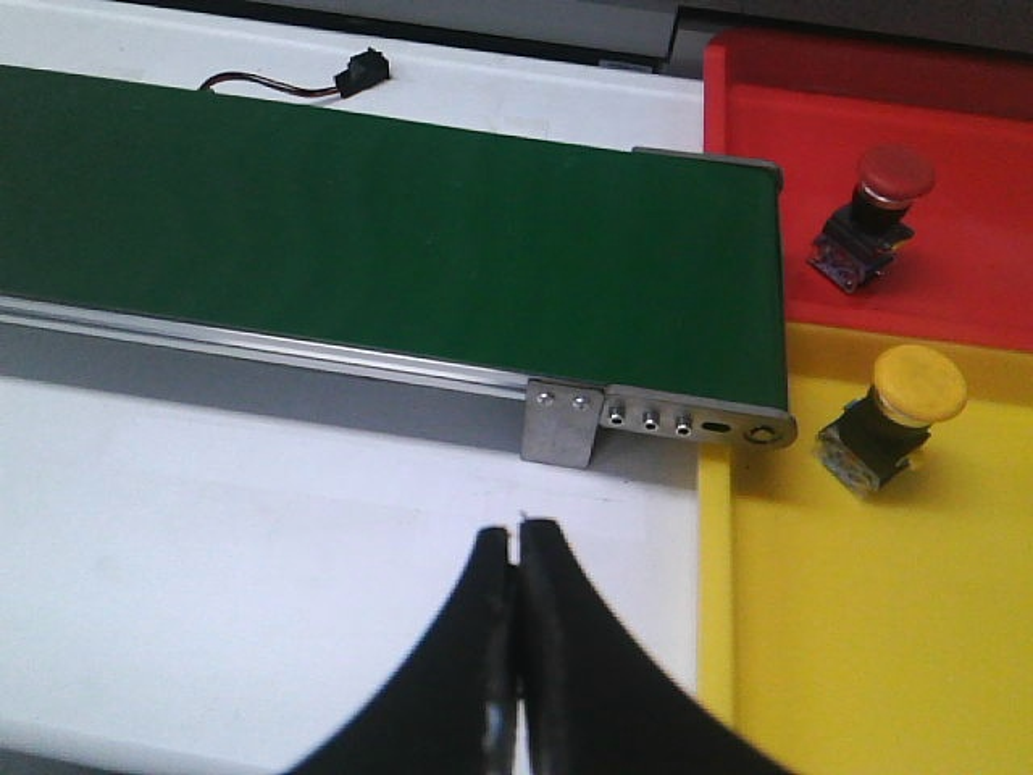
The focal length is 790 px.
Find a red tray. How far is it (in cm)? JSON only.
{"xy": [794, 100], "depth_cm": 55.5}
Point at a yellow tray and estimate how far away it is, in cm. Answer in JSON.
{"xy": [865, 625], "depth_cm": 34.7}
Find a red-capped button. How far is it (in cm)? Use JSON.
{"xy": [894, 173], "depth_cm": 40.1}
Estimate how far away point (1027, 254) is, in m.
0.48
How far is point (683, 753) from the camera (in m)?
0.06
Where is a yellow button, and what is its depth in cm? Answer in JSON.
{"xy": [920, 386], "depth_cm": 33.0}
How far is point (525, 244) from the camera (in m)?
0.38
